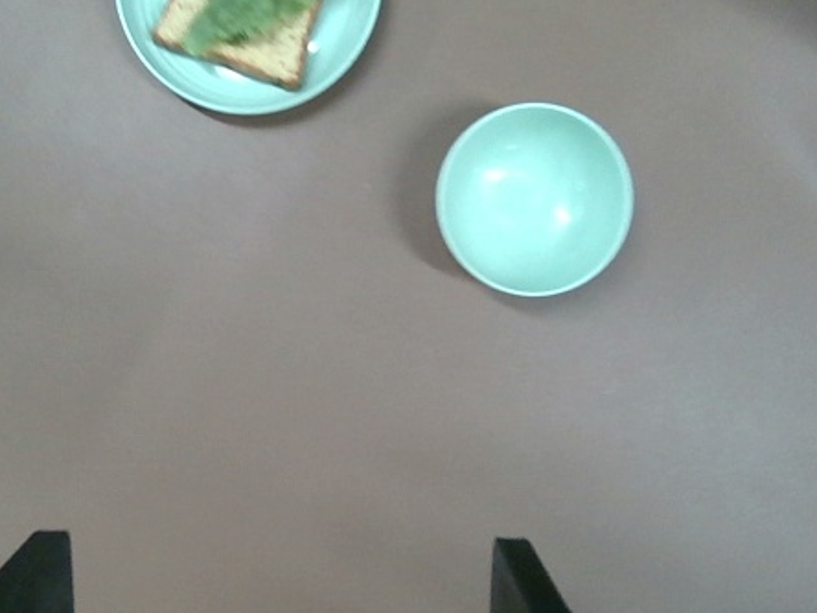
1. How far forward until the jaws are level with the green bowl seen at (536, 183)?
38.8 cm
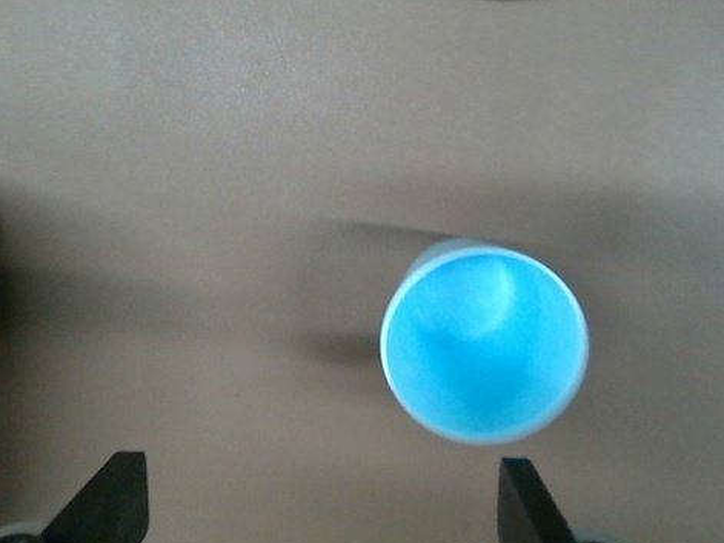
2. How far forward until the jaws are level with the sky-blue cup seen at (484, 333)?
14.0 cm
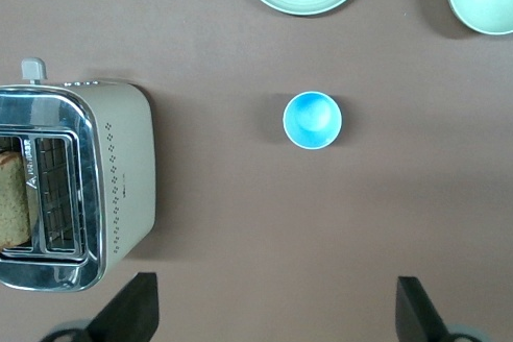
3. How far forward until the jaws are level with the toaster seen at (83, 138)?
29.4 cm
